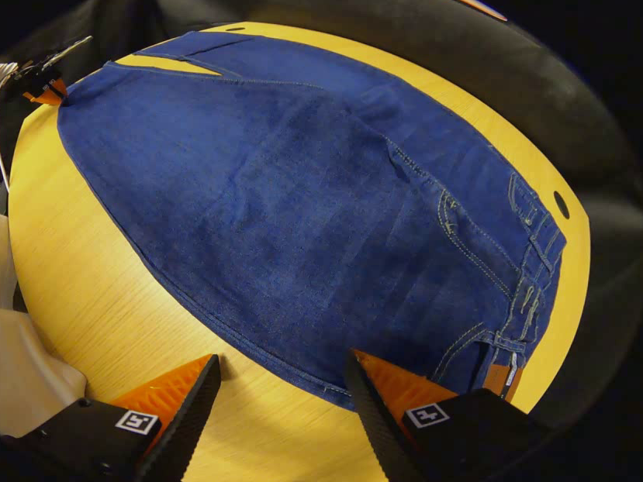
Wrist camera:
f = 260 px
1. What's the depth of the jeans @ (280, 200) in this frame, in cm? Reply in plain English.
The estimated depth of the jeans @ (280, 200) from the camera is 16.3cm.
2. What's the depth of the surface at (296, 142) in this frame, in cm? Reply in plain English.
The estimated depth of the surface at (296, 142) from the camera is 18.0cm.
3. What's the depth of the surface at (390, 178) in this frame, in cm? Reply in plain English.
The estimated depth of the surface at (390, 178) from the camera is 18.0cm.
4. What's the depth of the surface at (392, 339) in this frame, in cm? Reply in plain English.
The estimated depth of the surface at (392, 339) from the camera is 14.2cm.
5. What's the depth of the surface at (184, 290) in this frame, in cm? Reply in plain English.
The estimated depth of the surface at (184, 290) from the camera is 13.5cm.
6. What's the depth of the surface at (136, 259) in this frame, in cm? Reply in plain English.
The estimated depth of the surface at (136, 259) from the camera is 13.7cm.
7. Find the depth of the surface at (188, 311). Report lengths in cm. Reply in plain English.
The surface at (188, 311) is at a depth of 13.4cm.
